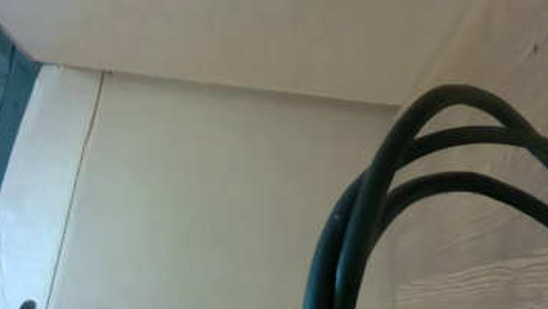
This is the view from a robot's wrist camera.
<question>Which of the two, the spot at pixel 131,39 or the spot at pixel 349,165, is further from the camera?</question>
<answer>That would be the spot at pixel 349,165.</answer>
<question>Please report the distance between the lens and the spot at pixel 3,262.</question>
<answer>About 99.7 cm.</answer>
<question>So is the spot at pixel 118,297 further from the camera than 190 cm, would you say?</question>
<answer>no</answer>
<question>Camera-to-spot at pixel 134,74 range?</question>
<answer>Its depth is about 114.0 cm.</answer>
<question>How far apart are the spot at pixel 349,165 and the spot at pixel 95,73 in real space, point to point?</question>
<answer>About 58.7 cm.</answer>
<question>What's the camera's distance to the spot at pixel 95,73?</question>
<answer>113.9 cm or so.</answer>
